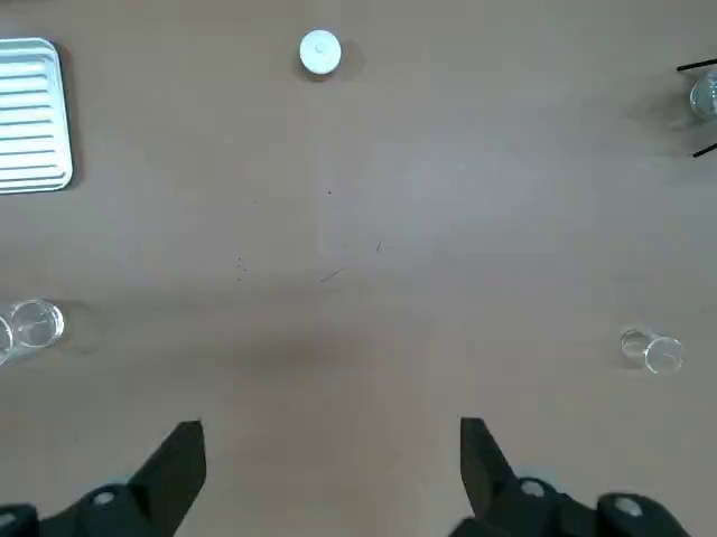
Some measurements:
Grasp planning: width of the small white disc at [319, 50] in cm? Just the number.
5.3
